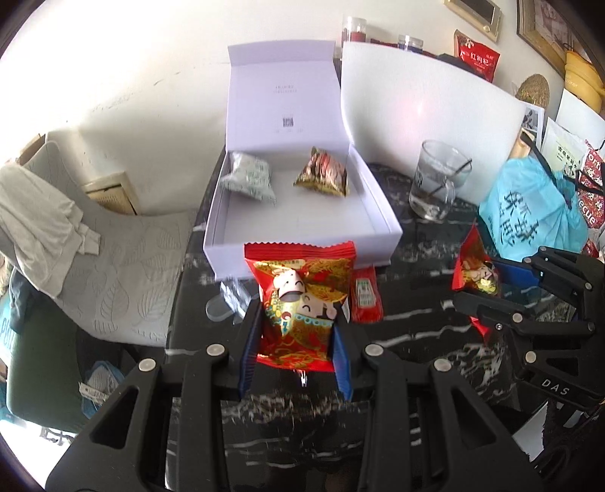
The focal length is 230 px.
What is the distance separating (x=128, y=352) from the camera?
78.1 centimetres

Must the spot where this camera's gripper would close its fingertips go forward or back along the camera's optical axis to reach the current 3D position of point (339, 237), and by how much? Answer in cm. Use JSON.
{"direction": "forward", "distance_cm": 11.1}

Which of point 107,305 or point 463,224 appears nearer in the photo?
point 463,224

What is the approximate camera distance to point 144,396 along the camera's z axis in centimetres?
4.8

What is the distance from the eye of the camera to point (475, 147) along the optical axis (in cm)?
29.9

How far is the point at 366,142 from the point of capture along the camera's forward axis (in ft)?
1.32

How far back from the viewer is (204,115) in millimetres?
561

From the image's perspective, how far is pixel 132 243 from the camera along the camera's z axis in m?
0.67

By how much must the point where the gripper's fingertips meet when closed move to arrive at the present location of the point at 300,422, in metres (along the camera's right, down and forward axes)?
(0.005, 0.135, 0.041)

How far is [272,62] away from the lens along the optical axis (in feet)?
1.27

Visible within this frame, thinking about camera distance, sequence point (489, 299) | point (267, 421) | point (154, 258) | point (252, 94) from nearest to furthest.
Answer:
point (489, 299) → point (267, 421) → point (252, 94) → point (154, 258)

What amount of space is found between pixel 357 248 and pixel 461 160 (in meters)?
0.24

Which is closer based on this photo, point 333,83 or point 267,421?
point 267,421

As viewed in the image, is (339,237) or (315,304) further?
(339,237)

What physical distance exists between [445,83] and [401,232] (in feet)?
0.94

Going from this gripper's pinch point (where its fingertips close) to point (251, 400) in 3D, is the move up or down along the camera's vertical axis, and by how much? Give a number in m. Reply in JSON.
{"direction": "down", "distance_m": 0.118}

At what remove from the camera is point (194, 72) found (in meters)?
0.46

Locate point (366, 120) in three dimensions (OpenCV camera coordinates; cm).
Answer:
(13.3, -22.7, 37.4)

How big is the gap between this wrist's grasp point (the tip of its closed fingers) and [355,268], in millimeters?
168

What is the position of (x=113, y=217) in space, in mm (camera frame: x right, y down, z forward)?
(-698, -98, 686)

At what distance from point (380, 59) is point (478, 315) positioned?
1.291 ft

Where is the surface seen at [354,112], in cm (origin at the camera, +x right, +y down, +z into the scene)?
(10.7, -23.4, 36.2)

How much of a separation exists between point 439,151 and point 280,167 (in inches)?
11.17

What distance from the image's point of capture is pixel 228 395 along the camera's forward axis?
2.51 inches

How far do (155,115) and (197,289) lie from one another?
0.59 m

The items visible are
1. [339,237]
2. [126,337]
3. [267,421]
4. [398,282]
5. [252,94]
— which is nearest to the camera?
[267,421]

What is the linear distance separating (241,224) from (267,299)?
9.35 inches
